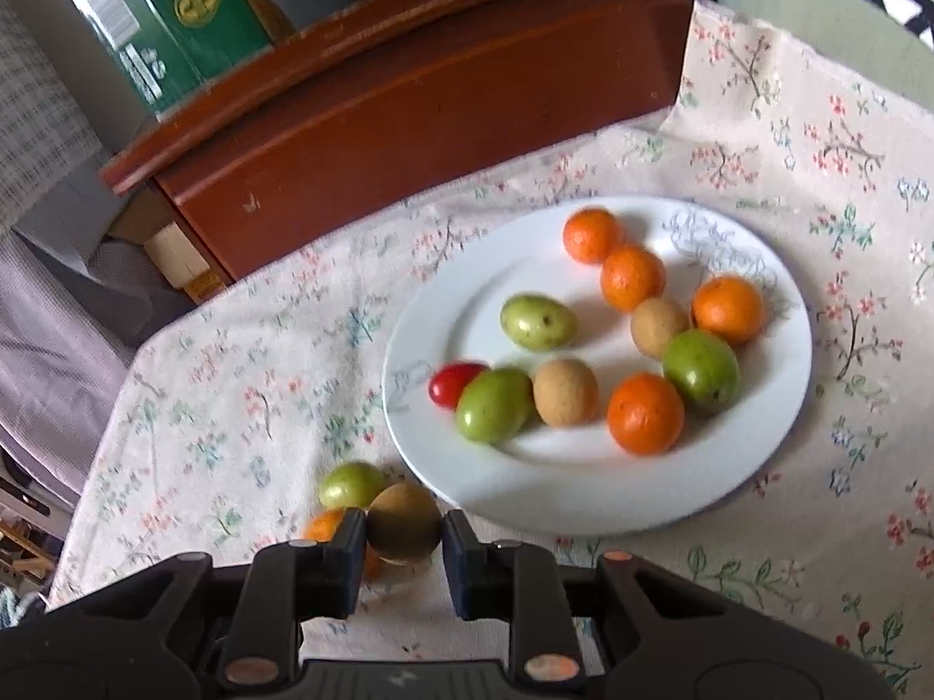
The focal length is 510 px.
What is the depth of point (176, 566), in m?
0.08
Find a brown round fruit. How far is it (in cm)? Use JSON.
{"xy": [401, 516], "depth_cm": 14.0}
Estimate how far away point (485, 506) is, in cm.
18.8
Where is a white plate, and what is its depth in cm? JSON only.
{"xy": [546, 480], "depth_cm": 18.8}
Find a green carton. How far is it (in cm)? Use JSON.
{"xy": [166, 7], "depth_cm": 23.8}
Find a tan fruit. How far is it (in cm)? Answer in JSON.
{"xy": [565, 387], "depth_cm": 18.9}
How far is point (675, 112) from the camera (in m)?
0.29
